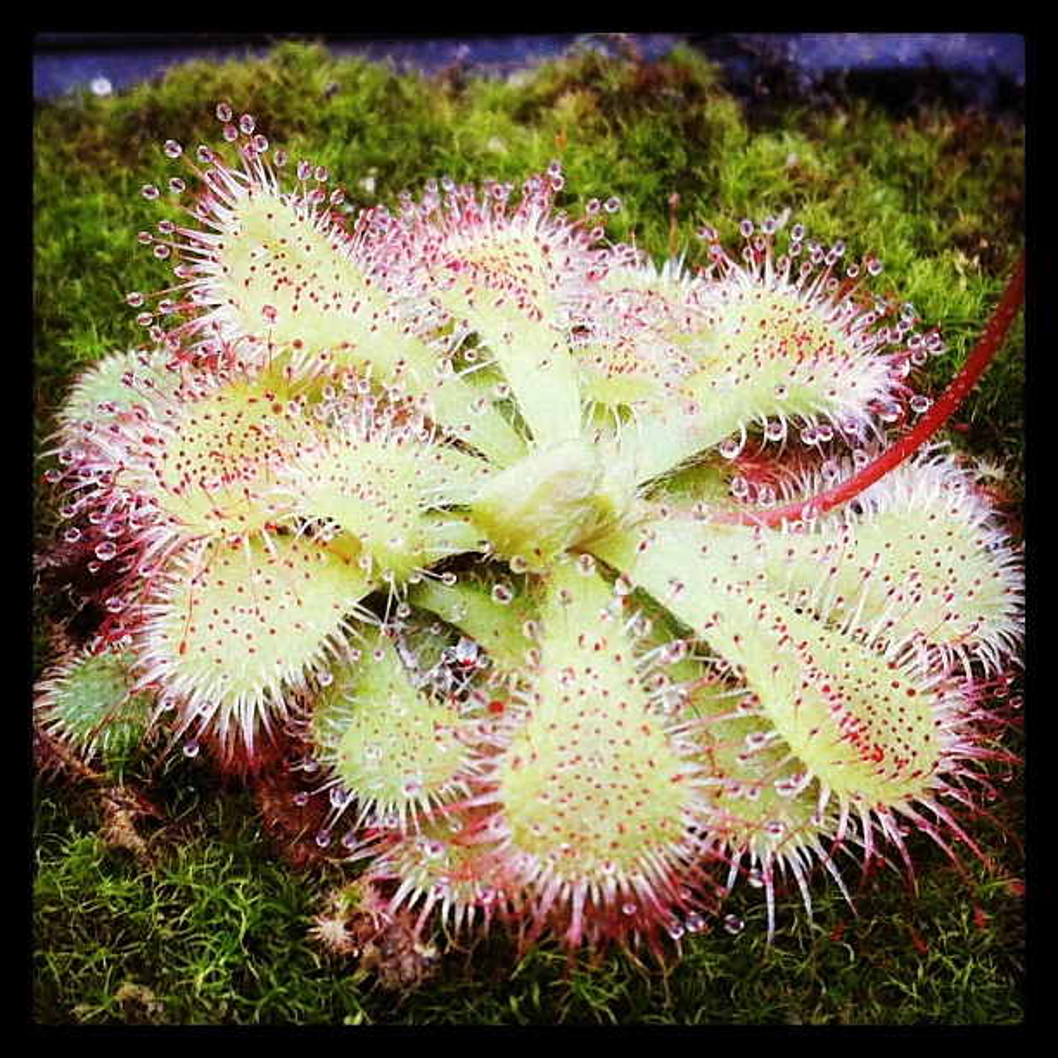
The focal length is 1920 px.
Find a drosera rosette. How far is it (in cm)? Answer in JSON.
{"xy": [548, 548], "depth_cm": 8.0}
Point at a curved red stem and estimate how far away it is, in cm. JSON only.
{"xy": [920, 426], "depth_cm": 8.6}
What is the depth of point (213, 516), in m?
0.078
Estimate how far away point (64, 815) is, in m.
0.083
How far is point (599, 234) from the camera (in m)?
0.091
